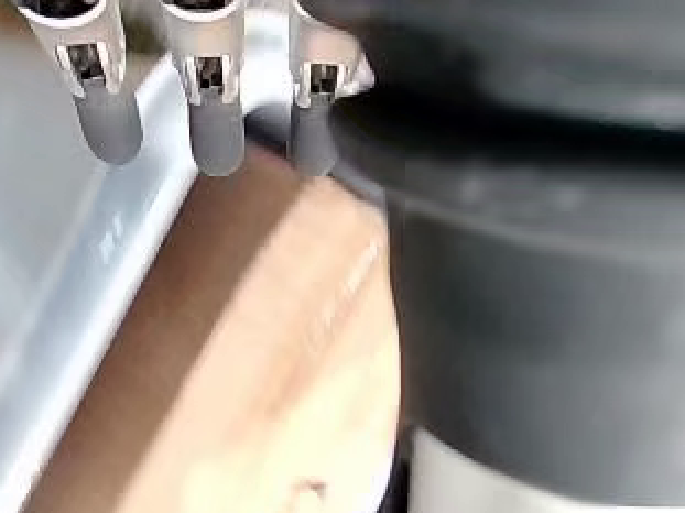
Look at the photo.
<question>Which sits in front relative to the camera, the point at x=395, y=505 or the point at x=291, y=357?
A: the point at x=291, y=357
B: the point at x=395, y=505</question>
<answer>B</answer>
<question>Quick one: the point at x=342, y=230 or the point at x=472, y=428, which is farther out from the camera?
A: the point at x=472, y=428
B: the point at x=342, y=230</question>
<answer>B</answer>
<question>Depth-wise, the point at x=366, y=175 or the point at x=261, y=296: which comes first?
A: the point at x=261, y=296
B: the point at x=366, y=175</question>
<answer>B</answer>
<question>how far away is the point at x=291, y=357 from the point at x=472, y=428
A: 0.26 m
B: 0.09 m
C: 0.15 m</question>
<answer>A</answer>
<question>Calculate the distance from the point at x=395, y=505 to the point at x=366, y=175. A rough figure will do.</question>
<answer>0.04 m</answer>
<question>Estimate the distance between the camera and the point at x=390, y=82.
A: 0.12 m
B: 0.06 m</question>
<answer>B</answer>
